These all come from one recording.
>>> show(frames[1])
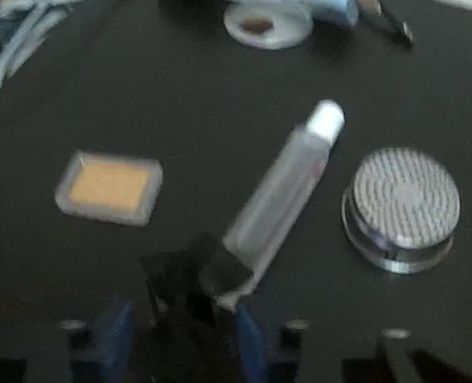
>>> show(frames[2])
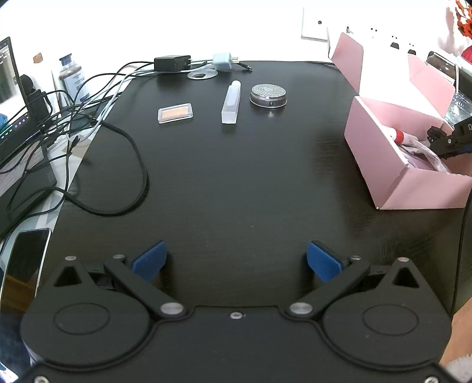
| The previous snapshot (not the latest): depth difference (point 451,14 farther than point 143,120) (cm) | 6 |
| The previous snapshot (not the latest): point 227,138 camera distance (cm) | 23 |
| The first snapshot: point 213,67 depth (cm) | 26 |
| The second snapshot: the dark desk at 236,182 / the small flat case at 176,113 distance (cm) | 15 |
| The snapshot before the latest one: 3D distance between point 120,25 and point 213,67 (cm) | 9 |
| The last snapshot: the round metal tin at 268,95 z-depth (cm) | 28 |
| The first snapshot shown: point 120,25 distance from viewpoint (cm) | 30 |
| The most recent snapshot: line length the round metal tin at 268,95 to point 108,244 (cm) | 26 |
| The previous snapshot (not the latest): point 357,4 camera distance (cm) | 27 |
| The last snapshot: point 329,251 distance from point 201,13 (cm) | 51 |
